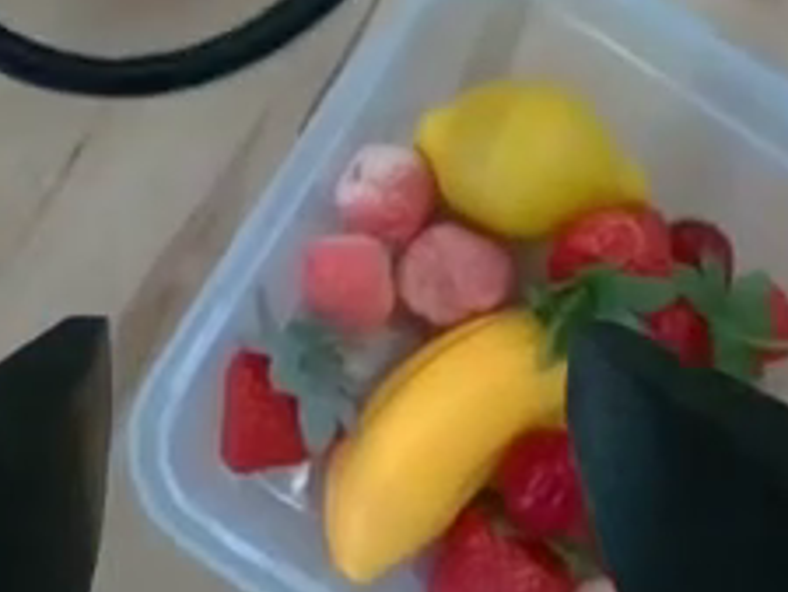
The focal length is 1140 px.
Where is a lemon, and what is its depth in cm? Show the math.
Position in the image: (523, 152)
Edges: (443, 184), (605, 126)
Span in pixels = √((605 - 443)² + (184 - 126)²) = 172 px
Actual span ≈ 4.6 cm
Distance = focal length · actual span / span in pixels = 1140 · 4.6 / 172 = 30.5 cm
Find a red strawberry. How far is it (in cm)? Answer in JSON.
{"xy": [499, 579], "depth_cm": 27.7}
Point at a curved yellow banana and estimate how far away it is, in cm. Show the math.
Position in the image: (478, 390)
Edges: (325, 535), (542, 336)
Span in pixels = √((542 - 325)² + (535 - 336)²) = 294 px
Actual span ≈ 7.4 cm
Distance = focal length · actual span / span in pixels = 1140 · 7.4 / 294 = 28.7 cm
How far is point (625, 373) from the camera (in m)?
0.094
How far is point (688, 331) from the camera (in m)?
0.289
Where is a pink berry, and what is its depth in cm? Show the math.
Position in the image: (383, 194)
Edges: (342, 177), (432, 207)
Span in pixels = √((432 - 342)² + (207 - 177)²) = 95 px
Actual span ≈ 2.5 cm
Distance = focal length · actual span / span in pixels = 1140 · 2.5 / 95 = 30.0 cm
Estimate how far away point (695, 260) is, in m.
0.302
